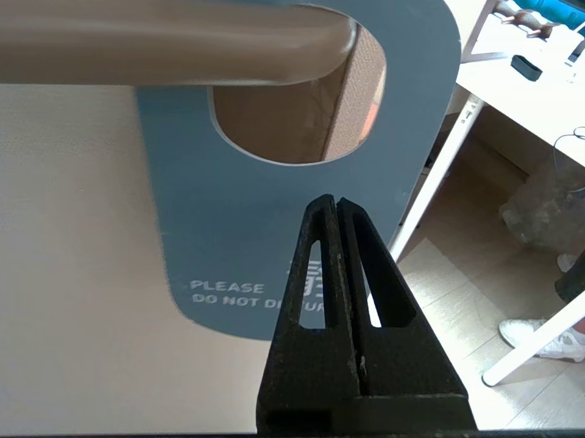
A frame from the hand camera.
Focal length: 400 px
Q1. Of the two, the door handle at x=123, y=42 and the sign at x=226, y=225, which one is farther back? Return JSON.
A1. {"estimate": "sign"}

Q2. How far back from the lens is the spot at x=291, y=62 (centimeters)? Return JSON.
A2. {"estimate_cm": 10.0}

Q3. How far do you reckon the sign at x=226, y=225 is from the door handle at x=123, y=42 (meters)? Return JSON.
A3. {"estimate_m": 0.079}

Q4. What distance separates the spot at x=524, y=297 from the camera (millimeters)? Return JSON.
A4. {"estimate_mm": 1464}

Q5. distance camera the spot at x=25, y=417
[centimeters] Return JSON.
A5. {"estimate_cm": 34.2}

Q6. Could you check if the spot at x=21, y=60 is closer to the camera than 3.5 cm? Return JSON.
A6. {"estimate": false}

